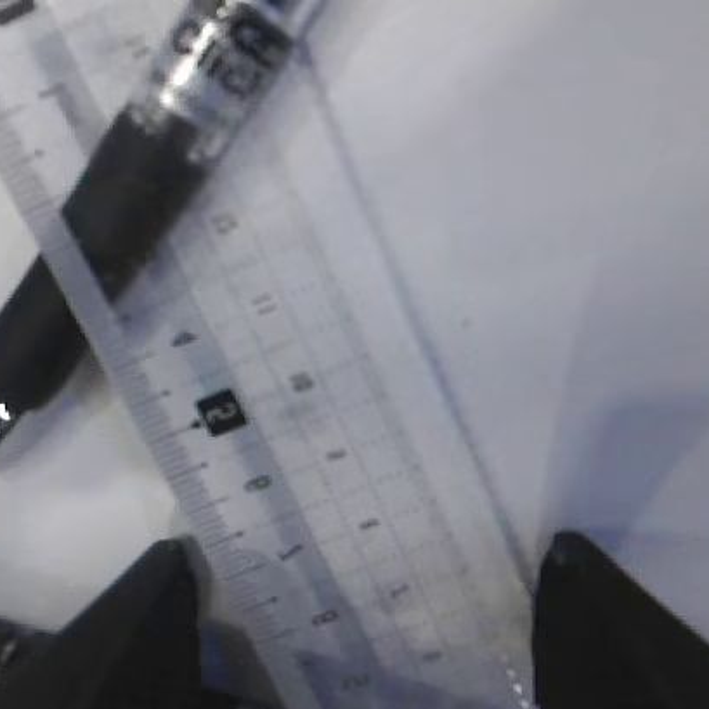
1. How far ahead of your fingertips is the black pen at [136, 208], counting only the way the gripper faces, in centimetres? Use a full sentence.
The along-axis distance from the fingertips to the black pen at [136, 208] works out to 0.8cm.
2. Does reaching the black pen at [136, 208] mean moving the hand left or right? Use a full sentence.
In this image, the black pen at [136, 208] sits on the gripper's left.
